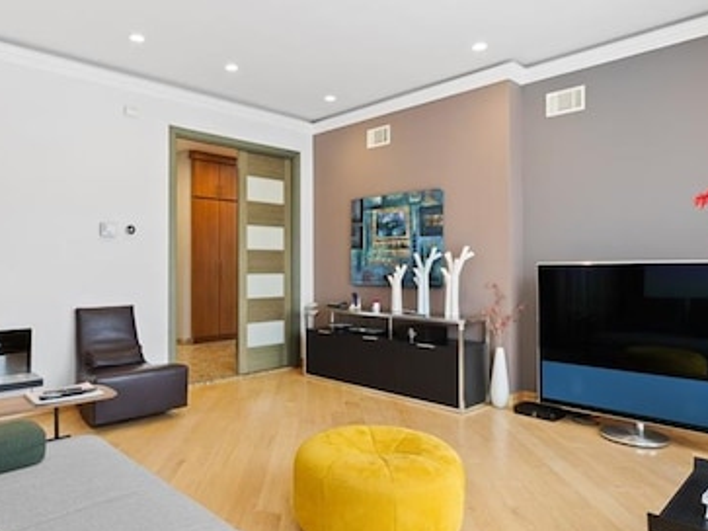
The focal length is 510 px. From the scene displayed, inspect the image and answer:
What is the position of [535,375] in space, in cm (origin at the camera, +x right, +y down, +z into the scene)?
(159, 99, 474)

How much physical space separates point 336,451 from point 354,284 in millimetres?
3598

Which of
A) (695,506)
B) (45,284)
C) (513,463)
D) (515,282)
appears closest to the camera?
(695,506)

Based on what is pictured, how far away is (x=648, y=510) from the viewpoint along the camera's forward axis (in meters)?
2.75

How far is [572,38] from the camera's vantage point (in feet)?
13.9

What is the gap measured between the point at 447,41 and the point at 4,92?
3618 mm

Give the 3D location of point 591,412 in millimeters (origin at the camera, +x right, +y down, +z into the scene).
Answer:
(1813, 1148, 4152)

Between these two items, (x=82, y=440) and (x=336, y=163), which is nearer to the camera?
(x=82, y=440)

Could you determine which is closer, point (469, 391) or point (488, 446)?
point (488, 446)

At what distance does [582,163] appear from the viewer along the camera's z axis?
14.9 ft

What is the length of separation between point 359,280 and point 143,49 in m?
3.19

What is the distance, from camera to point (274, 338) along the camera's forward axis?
19.9 feet

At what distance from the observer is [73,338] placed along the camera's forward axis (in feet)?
13.8

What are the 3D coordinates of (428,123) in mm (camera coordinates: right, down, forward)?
(719, -1438, 5294)

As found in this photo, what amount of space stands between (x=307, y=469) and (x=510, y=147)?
3.52 meters

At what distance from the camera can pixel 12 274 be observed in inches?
152

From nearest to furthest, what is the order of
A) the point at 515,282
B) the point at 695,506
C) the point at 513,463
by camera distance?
the point at 695,506 → the point at 513,463 → the point at 515,282

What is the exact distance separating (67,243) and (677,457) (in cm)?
487

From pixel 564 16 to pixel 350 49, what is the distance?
1.61 metres

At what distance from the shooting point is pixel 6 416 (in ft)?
9.51

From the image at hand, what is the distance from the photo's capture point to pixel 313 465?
7.41 feet

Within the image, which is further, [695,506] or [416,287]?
[416,287]

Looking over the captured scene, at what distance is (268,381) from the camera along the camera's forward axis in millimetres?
5516
